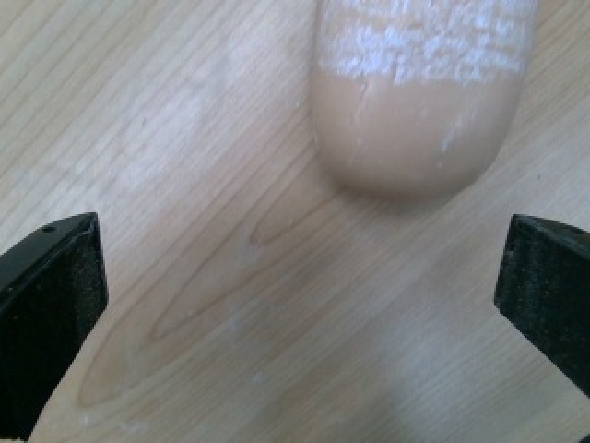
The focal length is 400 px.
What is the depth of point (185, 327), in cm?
14.6
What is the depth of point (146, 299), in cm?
14.6
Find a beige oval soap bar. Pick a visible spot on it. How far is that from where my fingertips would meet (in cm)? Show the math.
Where the fingertips would meet: at (294, 228), depth ≈ 11.2 cm
Beige oval soap bar: at (419, 69), depth ≈ 10.1 cm
Forward = object depth - fingertip depth = 10.1 - 11.2 = -1.1 cm
Right of the fingertips ≈ 3.1 cm
Down from the fingertips ≈ -4.0 cm
Straight-line distance = √(forward² + right² + down²) = √((-1.1)² + 3.1² + (-4.0)²) = 5.2 cm
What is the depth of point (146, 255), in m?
0.14
